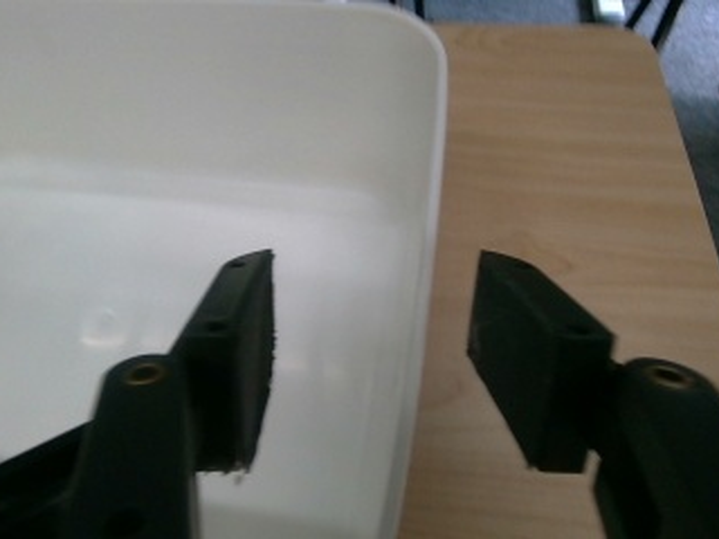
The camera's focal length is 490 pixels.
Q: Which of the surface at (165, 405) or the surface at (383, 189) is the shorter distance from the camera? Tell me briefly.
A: The surface at (165, 405), by the look of it.
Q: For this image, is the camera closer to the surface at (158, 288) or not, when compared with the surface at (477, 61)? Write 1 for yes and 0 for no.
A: 1
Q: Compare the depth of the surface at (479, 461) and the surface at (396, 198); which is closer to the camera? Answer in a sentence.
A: The surface at (479, 461) is nearer.
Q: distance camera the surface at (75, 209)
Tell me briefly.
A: Depth: 0.250 m.
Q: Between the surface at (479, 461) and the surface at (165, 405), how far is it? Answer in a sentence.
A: It's about 0.149 m.
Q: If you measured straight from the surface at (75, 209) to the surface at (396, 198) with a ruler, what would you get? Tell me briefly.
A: Around 0.170 m.
